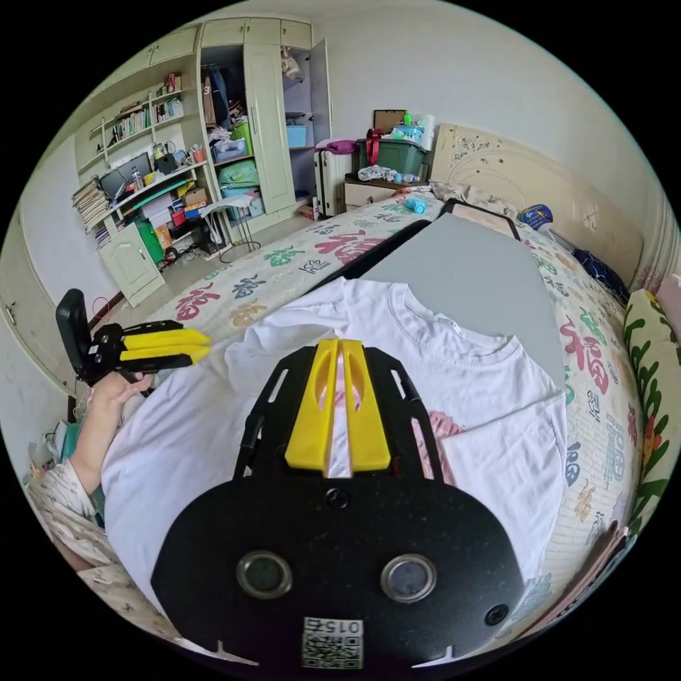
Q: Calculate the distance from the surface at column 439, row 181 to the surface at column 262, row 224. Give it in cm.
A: Looks like 198.3cm.
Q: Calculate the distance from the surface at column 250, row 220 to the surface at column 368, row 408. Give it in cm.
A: Looks like 260.7cm.
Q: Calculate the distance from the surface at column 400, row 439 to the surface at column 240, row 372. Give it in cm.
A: Looks like 26.3cm.
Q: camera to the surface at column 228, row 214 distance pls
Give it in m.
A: 1.813m or so.
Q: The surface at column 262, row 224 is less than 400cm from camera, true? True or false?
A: true
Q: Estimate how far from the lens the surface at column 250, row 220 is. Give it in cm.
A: I'd estimate 195.8cm.
